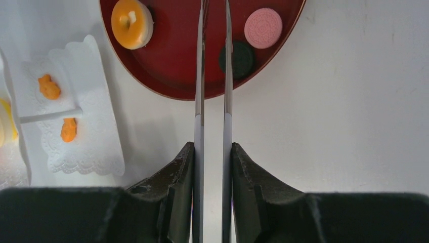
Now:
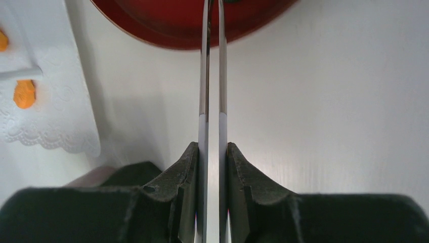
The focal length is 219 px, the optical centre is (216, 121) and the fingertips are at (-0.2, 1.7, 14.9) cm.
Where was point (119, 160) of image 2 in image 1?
[140, 177]
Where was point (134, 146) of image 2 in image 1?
[152, 163]
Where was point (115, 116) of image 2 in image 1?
[136, 139]
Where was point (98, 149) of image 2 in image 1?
[123, 169]
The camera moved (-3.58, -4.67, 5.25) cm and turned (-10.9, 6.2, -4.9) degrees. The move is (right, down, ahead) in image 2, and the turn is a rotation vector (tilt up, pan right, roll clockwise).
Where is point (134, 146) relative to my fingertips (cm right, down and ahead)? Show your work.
Same point in image 1: (152, 163)
Lens distortion: small
With the camera's turn undone = (152, 163) rotated by (10.9, -6.2, 4.9) degrees = (125, 115)
Shift in y = 115 - 146 = -31 px
Pixels from centre = 115 - 121 = -6 px
Depth = (focal length * move down - pixels from centre * move ahead) / shift = (219 * (-4.67) - (-6) * 5.25) / (-31) = (-1022.73 - (-31.5)) / (-31) = -991.23 / (-31) = 32.0 cm
Right of the camera = (x - centre x) * depth / focal length = (134 - 216) * 32.0 / 219 = -12.0 cm
Down from the camera = (y - centre y) * depth / focal length = (146 - 121) * 32.0 / 219 = 3.7 cm
Offset = (right, down, depth) - fingertips = (-12.0, 3.7, 32.0) - (-0.2, 1.7, 14.9) = (-11.8, 2.0, 17.1) cm
Would closing now pinch that exact spot? no
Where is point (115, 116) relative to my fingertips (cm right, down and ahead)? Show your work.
Same point in image 1: (136, 139)
Lens distortion: small
With the camera's turn undone = (136, 139) rotated by (10.9, -6.2, 4.9) degrees = (108, 89)
Shift in y = 89 - 116 = -27 px
Pixels from centre = 89 - 121 = -32 px
Depth = (focal length * move down - pixels from centre * move ahead) / shift = (219 * (-4.67) - (-32) * 5.25) / (-27) = (-1022.73 - (-168)) / (-27) = -854.73 / (-27) = 31.7 cm
Right of the camera = (x - centre x) * depth / focal length = (115 - 216) * 31.7 / 219 = -14.6 cm
Down from the camera = (y - centre y) * depth / focal length = (116 - 121) * 31.7 / 219 = -0.7 cm
Offset = (right, down, depth) - fingertips = (-14.6, -0.7, 31.7) - (-0.2, 1.7, 14.9) = (-14.4, -2.4, 16.8) cm
Would closing now pinch that exact spot? no
